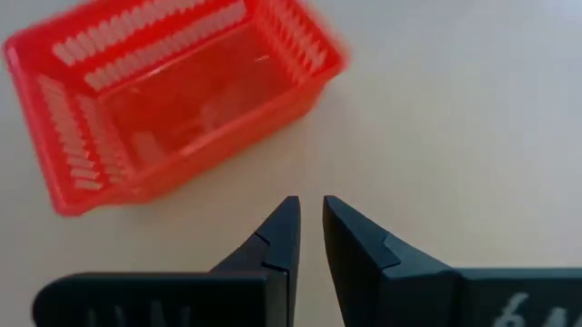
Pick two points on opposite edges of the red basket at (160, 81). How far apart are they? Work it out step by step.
Actual size ≈ 15.7 cm
Edges: (29, 130), (326, 34)
Size in pixels = √((326 − 29)² + (130 − 34)²) = 312 px
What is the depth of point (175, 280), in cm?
3.4
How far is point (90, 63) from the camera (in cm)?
19.0
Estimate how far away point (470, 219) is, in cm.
17.9
